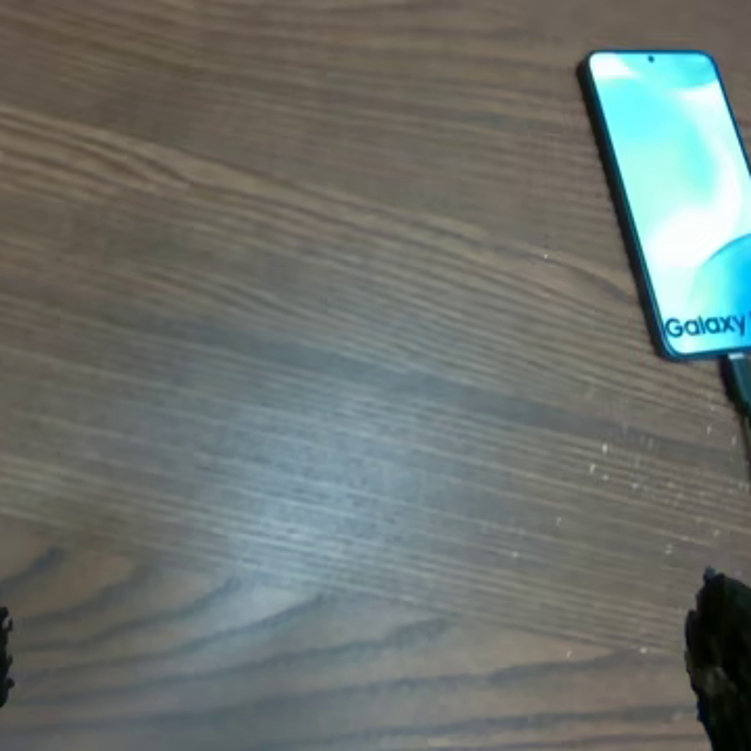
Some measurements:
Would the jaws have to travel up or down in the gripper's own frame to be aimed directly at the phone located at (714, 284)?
Down.
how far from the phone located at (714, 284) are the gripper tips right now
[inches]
Roughly 11.3 in.
